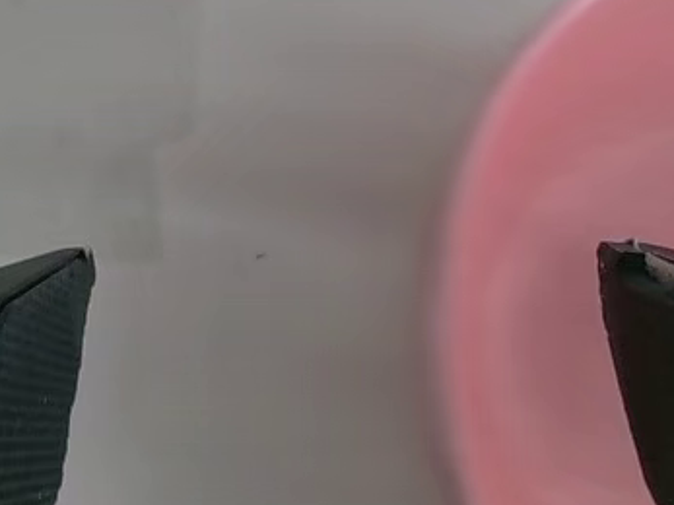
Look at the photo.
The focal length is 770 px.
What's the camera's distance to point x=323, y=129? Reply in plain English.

Looking through the camera, point x=323, y=129 is about 171 millimetres away.

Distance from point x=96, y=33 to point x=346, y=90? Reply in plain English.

A string stretched from point x=346, y=90 to point x=96, y=33 would measure 57 millimetres.

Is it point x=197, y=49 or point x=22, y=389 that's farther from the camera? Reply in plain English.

Between point x=197, y=49 and point x=22, y=389, the one lying at greater depth is point x=197, y=49.

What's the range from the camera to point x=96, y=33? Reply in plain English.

Relative to the camera, point x=96, y=33 sits at a depth of 160 millimetres.

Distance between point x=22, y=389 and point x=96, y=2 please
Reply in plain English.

The straight-line distance between point x=22, y=389 and point x=96, y=2 is 111 millimetres.

